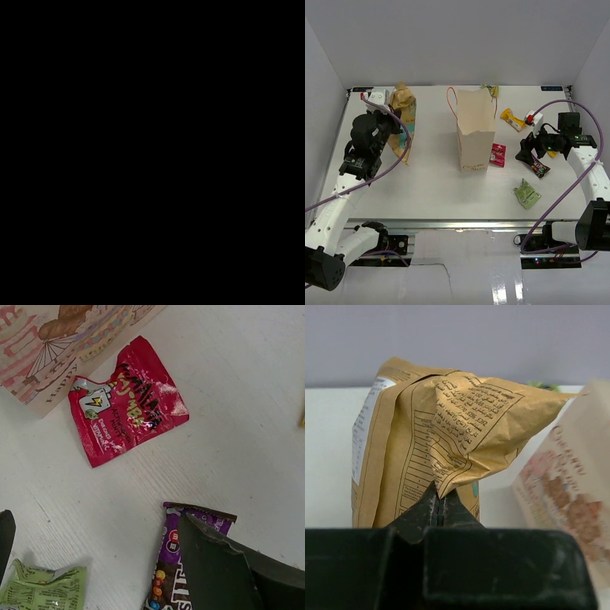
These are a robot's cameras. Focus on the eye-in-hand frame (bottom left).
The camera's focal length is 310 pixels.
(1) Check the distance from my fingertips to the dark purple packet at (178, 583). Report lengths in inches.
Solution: 6.0 in
